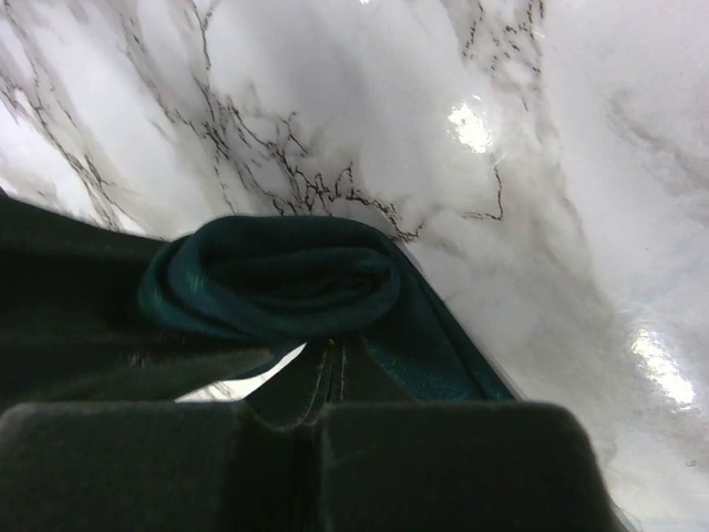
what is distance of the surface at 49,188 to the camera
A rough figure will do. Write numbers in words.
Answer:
Ten inches
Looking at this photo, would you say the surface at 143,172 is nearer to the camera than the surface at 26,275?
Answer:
No
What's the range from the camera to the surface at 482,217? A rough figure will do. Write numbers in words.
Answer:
Five inches
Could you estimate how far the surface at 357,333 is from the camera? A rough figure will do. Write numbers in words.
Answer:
Five inches
